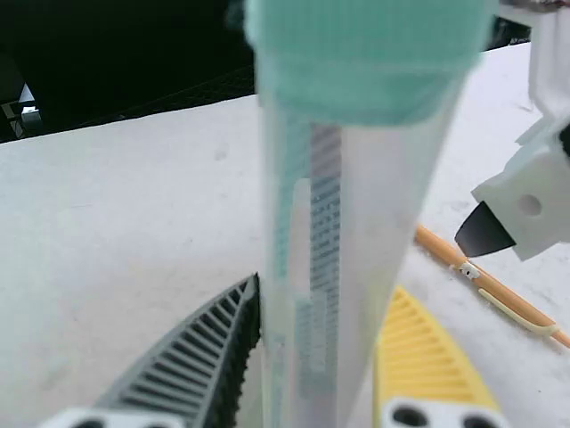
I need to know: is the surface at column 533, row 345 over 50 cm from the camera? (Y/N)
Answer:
N
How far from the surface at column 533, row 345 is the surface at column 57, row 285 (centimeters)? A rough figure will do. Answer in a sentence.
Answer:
Measured point to point, the surface at column 57, row 285 and the surface at column 533, row 345 are 33 cm apart.
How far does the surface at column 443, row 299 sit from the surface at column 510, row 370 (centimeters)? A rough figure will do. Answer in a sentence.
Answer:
Measured point to point, the surface at column 510, row 370 and the surface at column 443, row 299 are 6 cm apart.
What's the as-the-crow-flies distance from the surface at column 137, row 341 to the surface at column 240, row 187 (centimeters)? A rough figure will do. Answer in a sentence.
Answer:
The actual distance between the surface at column 137, row 341 and the surface at column 240, row 187 is close to 17 cm.
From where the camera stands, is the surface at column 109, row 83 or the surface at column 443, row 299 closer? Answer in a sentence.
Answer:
Comparing how far the surface at column 109, row 83 and the surface at column 443, row 299 are from the camera, the nearer is the surface at column 443, row 299.
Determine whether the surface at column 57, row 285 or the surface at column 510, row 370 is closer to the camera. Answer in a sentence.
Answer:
Of the surface at column 510, row 370 and the surface at column 57, row 285, the one nearer the lens is the surface at column 510, row 370.
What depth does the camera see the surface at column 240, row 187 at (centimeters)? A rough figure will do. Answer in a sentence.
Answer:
In camera coordinates, the surface at column 240, row 187 has a depth of 38 cm.
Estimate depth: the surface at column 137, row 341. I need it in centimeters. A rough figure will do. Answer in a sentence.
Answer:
As far as I can tell, the surface at column 137, row 341 is 26 cm from the camera.
